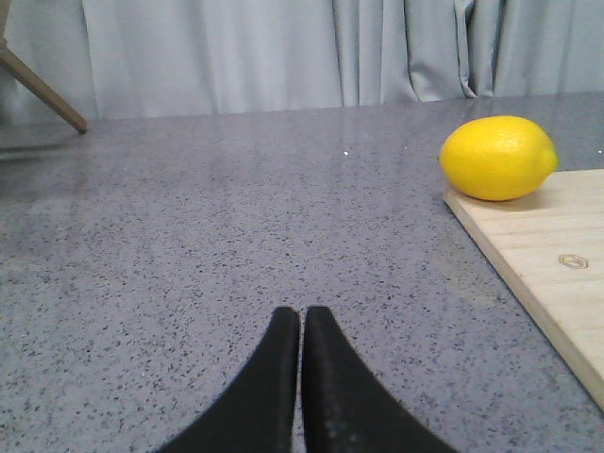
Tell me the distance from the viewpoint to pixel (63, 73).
Around 68.9 cm
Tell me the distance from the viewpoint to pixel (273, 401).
Around 7.4 cm
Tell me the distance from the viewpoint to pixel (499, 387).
Around 23.9 cm
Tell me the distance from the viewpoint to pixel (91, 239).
Around 39.8 cm
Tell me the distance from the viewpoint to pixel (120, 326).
Around 29.6 cm
